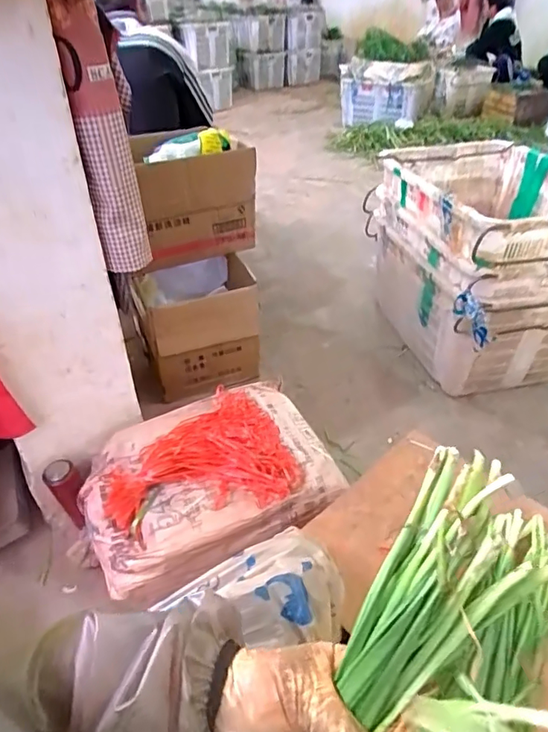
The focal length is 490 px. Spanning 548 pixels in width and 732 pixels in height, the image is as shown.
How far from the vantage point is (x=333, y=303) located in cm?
201.3

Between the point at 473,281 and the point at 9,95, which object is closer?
the point at 9,95

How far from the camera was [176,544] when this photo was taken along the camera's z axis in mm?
869

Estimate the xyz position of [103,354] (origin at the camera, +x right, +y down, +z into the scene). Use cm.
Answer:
(-34.9, -2.4, 100.3)

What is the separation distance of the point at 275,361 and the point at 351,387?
28.2 cm

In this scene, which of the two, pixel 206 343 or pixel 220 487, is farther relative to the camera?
pixel 206 343

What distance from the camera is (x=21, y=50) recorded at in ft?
1.979

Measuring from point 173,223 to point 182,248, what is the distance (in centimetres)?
8.7

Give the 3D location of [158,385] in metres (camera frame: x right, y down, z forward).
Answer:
(-0.342, 0.059, 1.454)

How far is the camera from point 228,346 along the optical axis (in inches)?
56.76

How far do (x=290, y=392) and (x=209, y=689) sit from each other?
1.229 metres

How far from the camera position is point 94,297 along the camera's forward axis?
3.053ft

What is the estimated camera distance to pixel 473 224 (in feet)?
3.776

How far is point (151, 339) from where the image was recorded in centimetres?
129.4

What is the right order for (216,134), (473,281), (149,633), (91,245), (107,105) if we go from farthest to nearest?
(216,134) → (473,281) → (91,245) → (107,105) → (149,633)

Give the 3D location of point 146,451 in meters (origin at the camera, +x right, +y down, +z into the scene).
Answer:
(-0.267, 0.178, 1.021)

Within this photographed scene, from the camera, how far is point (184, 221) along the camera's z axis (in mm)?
1412

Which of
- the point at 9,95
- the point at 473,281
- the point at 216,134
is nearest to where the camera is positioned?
the point at 9,95

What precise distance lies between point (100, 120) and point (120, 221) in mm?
174

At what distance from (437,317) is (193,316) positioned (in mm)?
712

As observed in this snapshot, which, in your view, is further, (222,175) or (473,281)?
(222,175)

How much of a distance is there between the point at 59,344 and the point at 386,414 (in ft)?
3.596

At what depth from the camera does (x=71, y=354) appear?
0.976 meters
